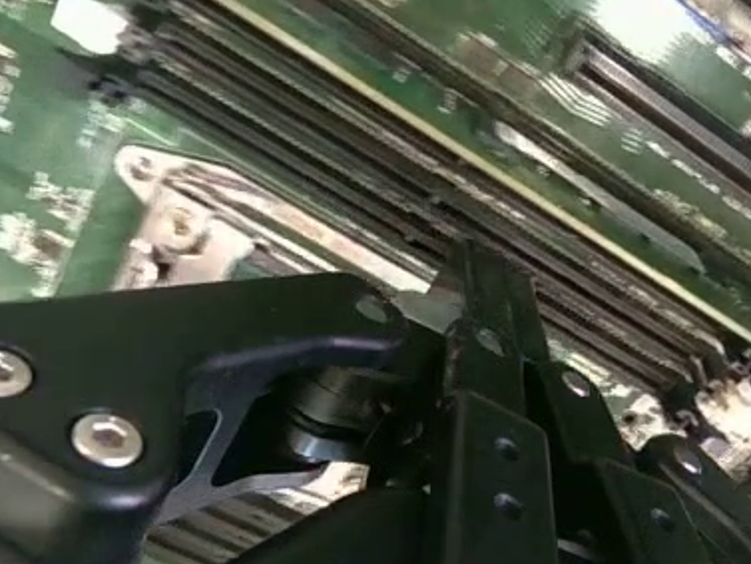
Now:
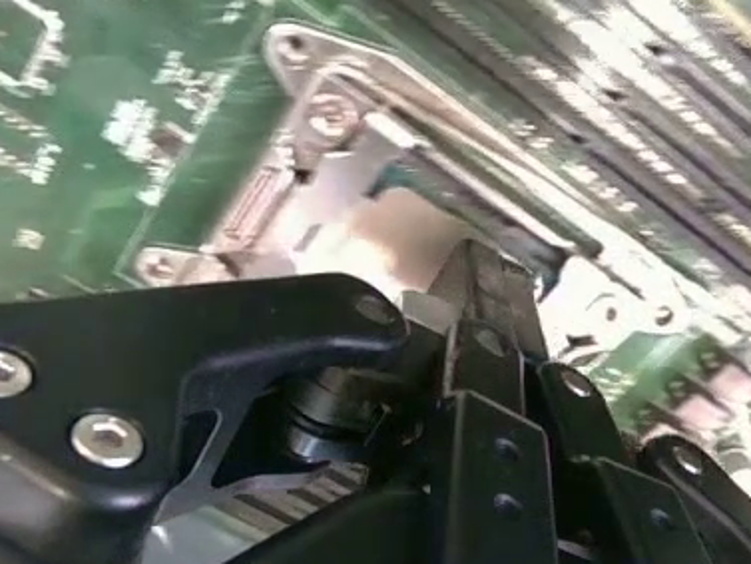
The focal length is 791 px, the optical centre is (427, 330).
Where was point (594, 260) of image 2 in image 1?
hidden
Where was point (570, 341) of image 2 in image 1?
hidden
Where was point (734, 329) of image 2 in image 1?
hidden
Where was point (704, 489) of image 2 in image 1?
on the gripper
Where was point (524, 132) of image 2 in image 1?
[355, 227]
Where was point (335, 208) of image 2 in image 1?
hidden
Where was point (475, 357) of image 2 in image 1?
on the gripper
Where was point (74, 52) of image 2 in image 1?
out of view
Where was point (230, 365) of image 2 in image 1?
on the gripper
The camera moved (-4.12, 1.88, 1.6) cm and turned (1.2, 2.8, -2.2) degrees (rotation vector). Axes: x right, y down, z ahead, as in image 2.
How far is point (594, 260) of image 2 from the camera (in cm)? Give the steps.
Same point in image 1: hidden, so can't triangulate
Estimated depth ≈ 16.3 cm
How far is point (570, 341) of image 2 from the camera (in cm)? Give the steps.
Same point in image 1: hidden, so can't triangulate
Estimated depth ≈ 17.3 cm
